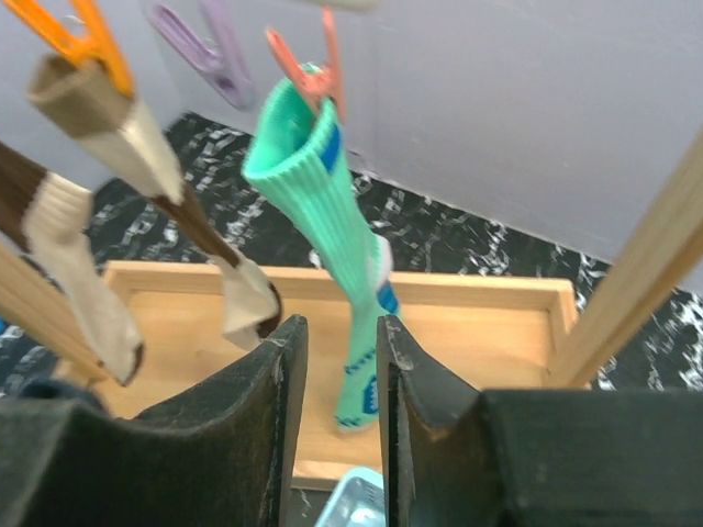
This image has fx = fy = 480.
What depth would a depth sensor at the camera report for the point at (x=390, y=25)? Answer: 54.8 cm
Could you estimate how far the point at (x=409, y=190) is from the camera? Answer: 71.8 cm
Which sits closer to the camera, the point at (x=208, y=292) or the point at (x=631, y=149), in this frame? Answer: the point at (x=631, y=149)
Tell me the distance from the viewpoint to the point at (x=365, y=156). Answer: 72.5 cm
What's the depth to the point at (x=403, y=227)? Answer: 67.6 cm
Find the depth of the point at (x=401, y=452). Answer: 9.4 cm
